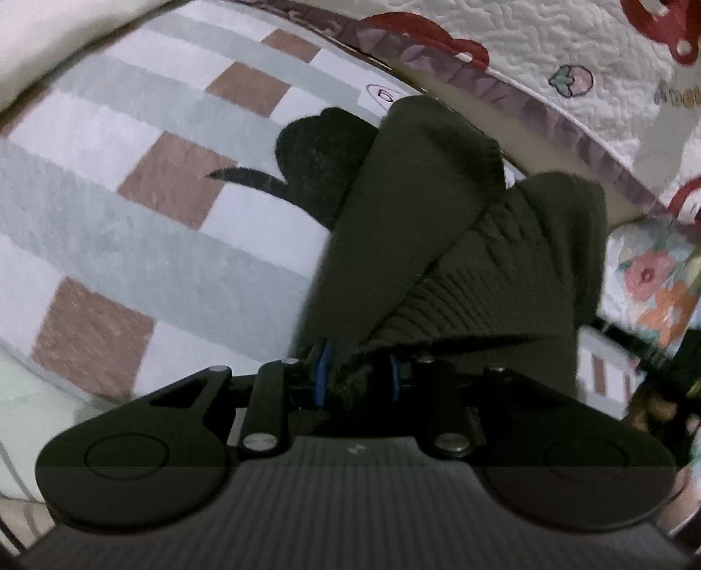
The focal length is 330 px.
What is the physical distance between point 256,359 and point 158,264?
8.5 cm

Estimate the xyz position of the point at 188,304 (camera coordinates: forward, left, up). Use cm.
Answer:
(17.9, 9.7, -1.7)

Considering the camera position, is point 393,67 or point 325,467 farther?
point 393,67

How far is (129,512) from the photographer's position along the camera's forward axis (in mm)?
36

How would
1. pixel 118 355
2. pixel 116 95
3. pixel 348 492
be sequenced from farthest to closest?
pixel 116 95 → pixel 118 355 → pixel 348 492

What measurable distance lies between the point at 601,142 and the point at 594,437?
0.574 m

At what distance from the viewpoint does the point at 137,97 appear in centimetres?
20.8

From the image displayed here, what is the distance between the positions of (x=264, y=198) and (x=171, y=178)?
0.238 feet

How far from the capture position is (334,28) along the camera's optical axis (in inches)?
14.81

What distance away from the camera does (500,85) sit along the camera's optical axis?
40.0 cm

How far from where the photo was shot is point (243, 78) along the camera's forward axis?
27.5 cm

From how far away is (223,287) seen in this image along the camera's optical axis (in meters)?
0.194

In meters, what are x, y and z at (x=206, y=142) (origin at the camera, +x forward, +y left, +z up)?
(0.227, 0.114, 0.105)

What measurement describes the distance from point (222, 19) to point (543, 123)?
500mm

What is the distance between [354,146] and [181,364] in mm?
248

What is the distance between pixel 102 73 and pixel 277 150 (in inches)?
7.87

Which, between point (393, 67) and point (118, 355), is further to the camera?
point (393, 67)

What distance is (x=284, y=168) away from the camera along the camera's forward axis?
0.830ft

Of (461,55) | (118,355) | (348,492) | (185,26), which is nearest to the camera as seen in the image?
(348,492)

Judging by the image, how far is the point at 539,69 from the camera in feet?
1.174

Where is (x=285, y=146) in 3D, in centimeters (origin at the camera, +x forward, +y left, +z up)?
(26.3, 5.6, 11.0)

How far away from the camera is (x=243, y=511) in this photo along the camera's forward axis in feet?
0.141

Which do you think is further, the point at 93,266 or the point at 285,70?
the point at 285,70
